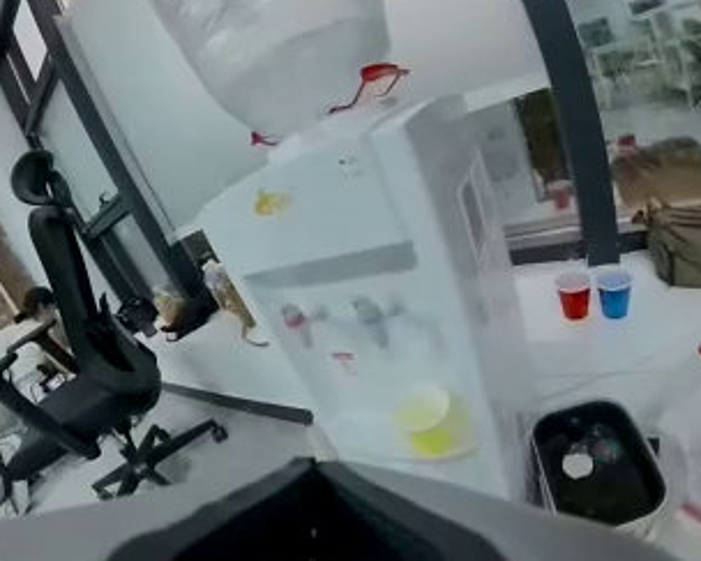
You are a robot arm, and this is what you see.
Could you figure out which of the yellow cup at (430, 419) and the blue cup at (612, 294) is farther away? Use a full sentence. Checking the yellow cup at (430, 419) against the blue cup at (612, 294), the farther from the camera turns out to be the blue cup.
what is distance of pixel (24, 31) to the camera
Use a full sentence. The distance between the lens and pixel (24, 31) is 131.9 centimetres.
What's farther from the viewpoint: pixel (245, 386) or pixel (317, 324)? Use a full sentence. Checking pixel (245, 386) against pixel (317, 324), the farther from the camera turns out to be pixel (245, 386).
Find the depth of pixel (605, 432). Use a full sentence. Pixel (605, 432) sits 60.8 centimetres from the camera.
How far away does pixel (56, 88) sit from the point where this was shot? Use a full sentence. The image puts pixel (56, 88) at a depth of 136.1 centimetres.
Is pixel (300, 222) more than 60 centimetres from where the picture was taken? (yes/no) no
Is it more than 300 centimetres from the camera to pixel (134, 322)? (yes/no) no
